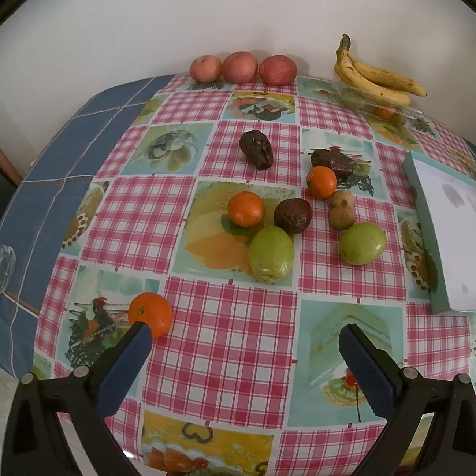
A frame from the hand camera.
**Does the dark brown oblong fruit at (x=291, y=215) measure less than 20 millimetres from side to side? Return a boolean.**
False

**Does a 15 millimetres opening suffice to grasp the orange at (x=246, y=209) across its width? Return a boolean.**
False

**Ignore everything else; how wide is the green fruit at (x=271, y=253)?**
37 millimetres

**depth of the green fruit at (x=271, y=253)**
178 millimetres

